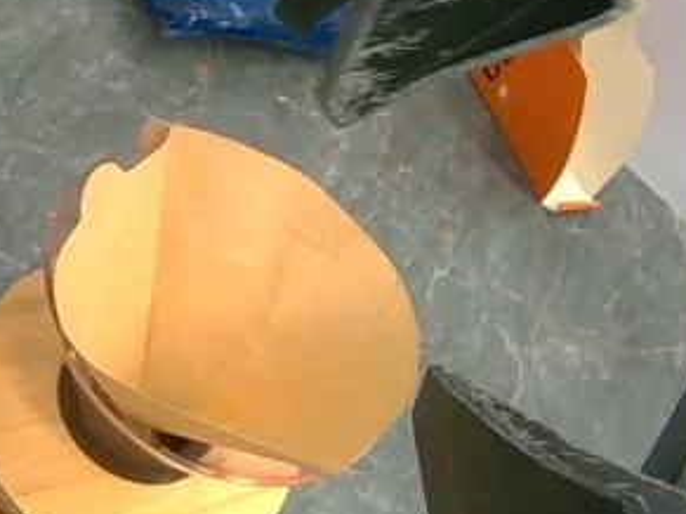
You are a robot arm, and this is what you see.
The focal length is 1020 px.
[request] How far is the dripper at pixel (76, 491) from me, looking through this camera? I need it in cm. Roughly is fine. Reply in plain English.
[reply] From the lens, the dripper at pixel (76, 491) is about 31 cm away.
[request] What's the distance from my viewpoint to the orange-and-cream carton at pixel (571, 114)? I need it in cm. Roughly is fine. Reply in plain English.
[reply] The camera is separated from the orange-and-cream carton at pixel (571, 114) by 73 cm.
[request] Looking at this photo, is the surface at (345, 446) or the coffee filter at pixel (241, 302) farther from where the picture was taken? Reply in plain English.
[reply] Comparing how far the surface at (345, 446) and the coffee filter at pixel (241, 302) are from the camera, the farther is the coffee filter at pixel (241, 302).
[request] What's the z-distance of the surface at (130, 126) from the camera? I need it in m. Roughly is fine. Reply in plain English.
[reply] The range from the camera to the surface at (130, 126) is 0.60 m.
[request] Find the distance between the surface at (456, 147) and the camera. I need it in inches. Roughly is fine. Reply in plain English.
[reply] From where the picture was taken, the surface at (456, 147) is about 30 in away.
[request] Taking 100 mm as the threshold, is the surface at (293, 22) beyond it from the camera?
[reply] Yes.
